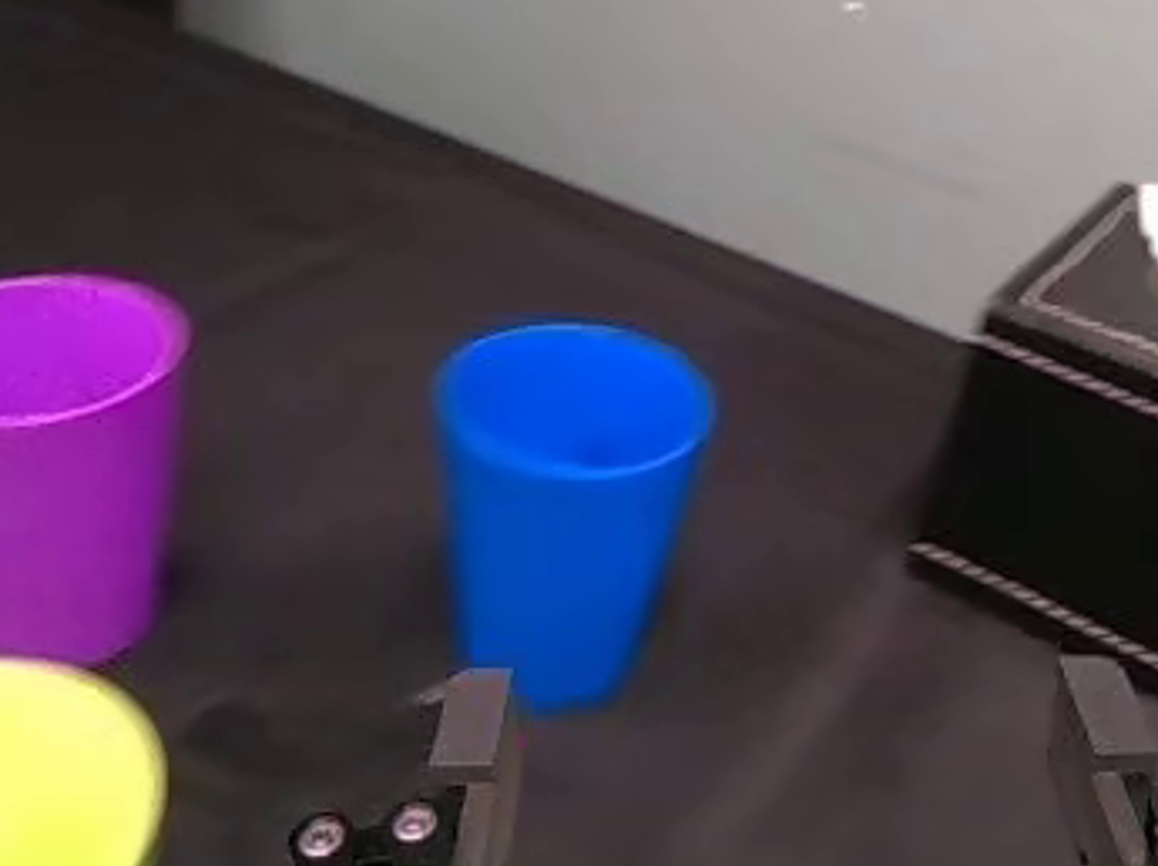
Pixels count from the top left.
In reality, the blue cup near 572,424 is 0.06 m wide.
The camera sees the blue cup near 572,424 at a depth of 0.35 m.
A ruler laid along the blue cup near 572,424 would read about 0.10 m.
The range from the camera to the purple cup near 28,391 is 0.33 m.
